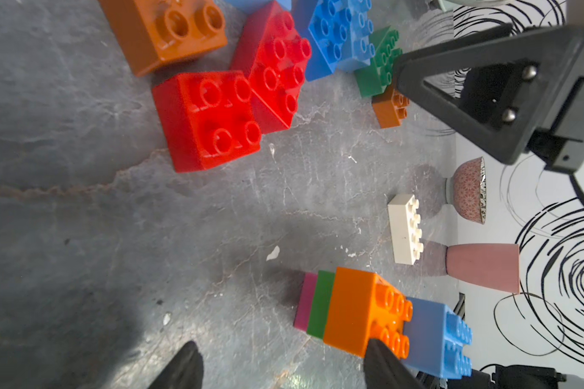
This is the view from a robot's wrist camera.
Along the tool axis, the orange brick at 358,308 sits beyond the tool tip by 2.5 cm.
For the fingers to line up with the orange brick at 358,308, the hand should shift 3.3 cm to the right.
